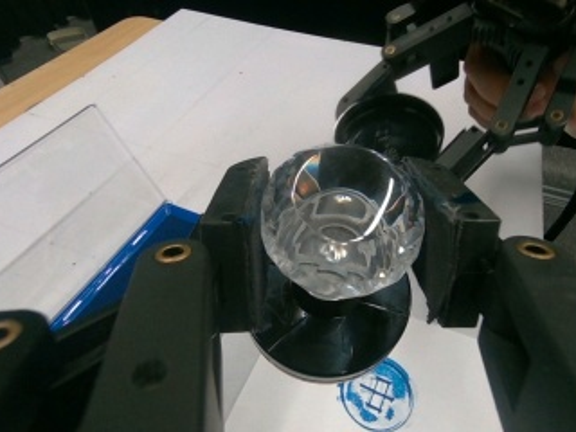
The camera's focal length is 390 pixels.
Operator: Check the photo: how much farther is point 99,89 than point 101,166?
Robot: 177 millimetres
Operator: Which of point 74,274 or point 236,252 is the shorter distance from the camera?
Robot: point 236,252
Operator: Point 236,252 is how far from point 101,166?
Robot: 221 millimetres
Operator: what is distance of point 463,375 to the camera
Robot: 223 millimetres
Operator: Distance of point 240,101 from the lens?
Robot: 419 millimetres
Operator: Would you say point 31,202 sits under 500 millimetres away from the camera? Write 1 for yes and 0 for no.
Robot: 1
